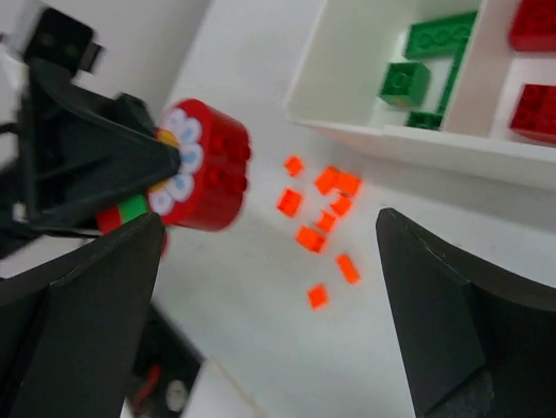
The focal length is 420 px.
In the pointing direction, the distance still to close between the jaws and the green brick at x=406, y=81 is 18.7 centimetres.
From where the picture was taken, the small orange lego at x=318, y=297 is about 35.9 centimetres away.
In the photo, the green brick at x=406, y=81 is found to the right of the gripper.
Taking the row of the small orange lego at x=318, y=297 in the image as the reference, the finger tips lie above it.
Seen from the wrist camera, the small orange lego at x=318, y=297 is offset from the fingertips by 3.5 centimetres to the right.
